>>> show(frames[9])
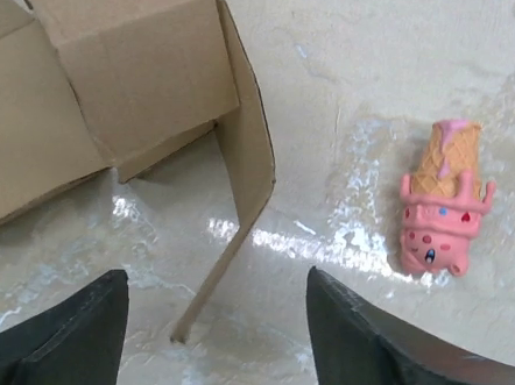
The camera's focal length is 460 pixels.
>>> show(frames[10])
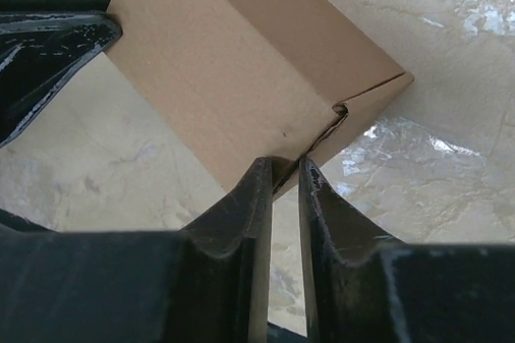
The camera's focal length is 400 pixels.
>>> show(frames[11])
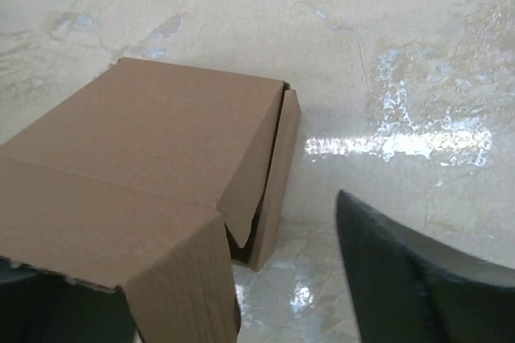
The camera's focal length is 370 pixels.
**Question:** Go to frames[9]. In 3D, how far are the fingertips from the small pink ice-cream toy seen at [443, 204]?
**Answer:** 117 mm in a straight line.

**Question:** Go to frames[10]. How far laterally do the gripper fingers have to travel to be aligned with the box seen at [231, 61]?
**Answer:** Roughly 20 mm left.

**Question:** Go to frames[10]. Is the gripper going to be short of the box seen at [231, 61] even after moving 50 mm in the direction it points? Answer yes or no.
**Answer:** No

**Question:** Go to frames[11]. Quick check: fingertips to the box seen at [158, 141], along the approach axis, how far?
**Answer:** The box seen at [158, 141]: 25 mm.

